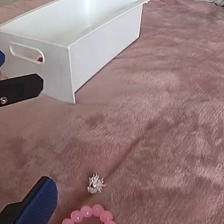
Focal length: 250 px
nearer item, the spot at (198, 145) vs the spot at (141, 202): The spot at (141, 202).
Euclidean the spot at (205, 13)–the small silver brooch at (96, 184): 627 millimeters.
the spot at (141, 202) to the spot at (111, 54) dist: 309 millimeters.
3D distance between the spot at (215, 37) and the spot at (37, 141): 443 millimeters.
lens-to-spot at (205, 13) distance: 657 millimeters.
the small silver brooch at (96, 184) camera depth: 247 millimeters.
